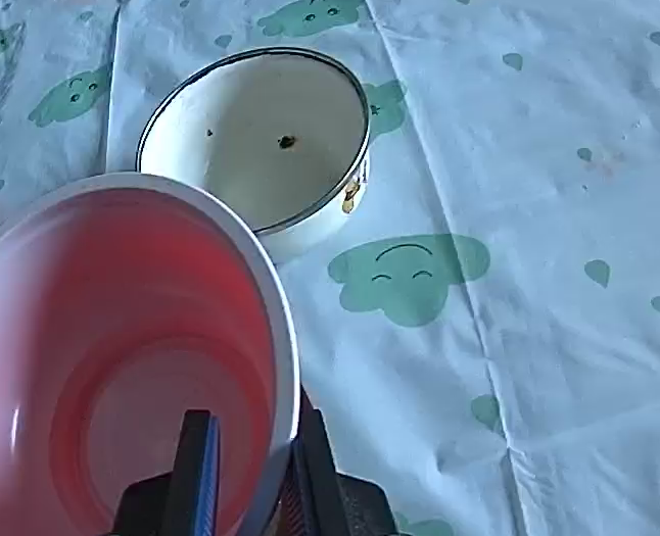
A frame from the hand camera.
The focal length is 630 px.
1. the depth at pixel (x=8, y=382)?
166 millimeters
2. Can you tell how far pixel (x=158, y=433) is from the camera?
172 millimeters
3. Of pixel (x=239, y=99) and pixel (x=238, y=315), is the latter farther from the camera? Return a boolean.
False
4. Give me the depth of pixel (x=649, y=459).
212 millimeters
